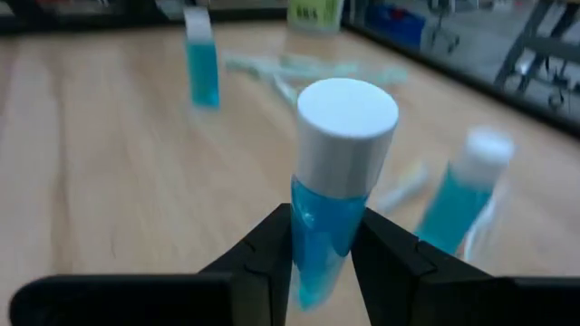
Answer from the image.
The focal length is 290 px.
Which is closest to the camera between the surface at (x=32, y=57) and the surface at (x=204, y=203)? Answer: The surface at (x=204, y=203)
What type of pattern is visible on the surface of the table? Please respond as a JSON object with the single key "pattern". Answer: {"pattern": "wood grain"}
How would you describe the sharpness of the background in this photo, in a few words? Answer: Noticeably blurred
Guess how far the surface at (x=519, y=52) is from the lens. A rough figure will do. Answer: Approx. 2.08 metres
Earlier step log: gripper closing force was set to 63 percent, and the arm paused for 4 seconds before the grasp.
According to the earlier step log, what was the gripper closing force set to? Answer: The gripper closing force was set to 63 percent.
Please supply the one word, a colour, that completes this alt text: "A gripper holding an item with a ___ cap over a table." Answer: White
how far is the surface at (x=180, y=173) from the small blue tube at pixel (x=329, y=202) in real life
A rough figure will do. Answer: Approx. 0.20 metres
